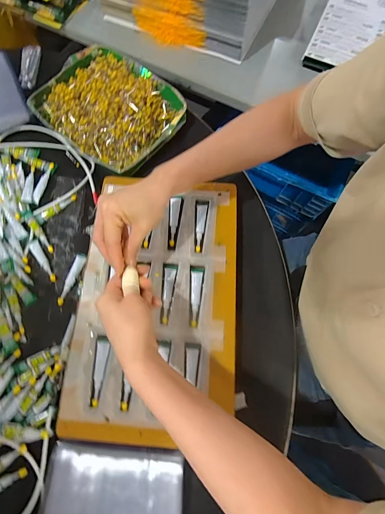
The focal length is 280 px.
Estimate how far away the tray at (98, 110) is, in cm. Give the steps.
Edges: (67, 61), (170, 139)
Actual size: about 25.3 cm
Apparent size = sqrt((170 - 67)^2 + (139 - 61)^2) = 129 px
Distance from the camera = focal length * actual size / apparent size = 280 * 25.3 / 129 = 54.9 cm
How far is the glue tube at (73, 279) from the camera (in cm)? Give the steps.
Edges: (83, 254), (59, 305)
Actual size: about 9.1 cm
Apparent size = sqrt((83 - 59)^2 + (305 - 254)^2) = 56 px
Distance from the camera = focal length * actual size / apparent size = 280 * 9.1 / 56 = 45.5 cm
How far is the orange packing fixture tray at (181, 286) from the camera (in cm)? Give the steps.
Edges: (178, 195), (172, 448)
Actual size: about 37.0 cm
Apparent size = sqrt((178 - 172)^2 + (448 - 195)^2) = 253 px
Distance from the camera = focal length * actual size / apparent size = 280 * 37.0 / 253 = 40.9 cm
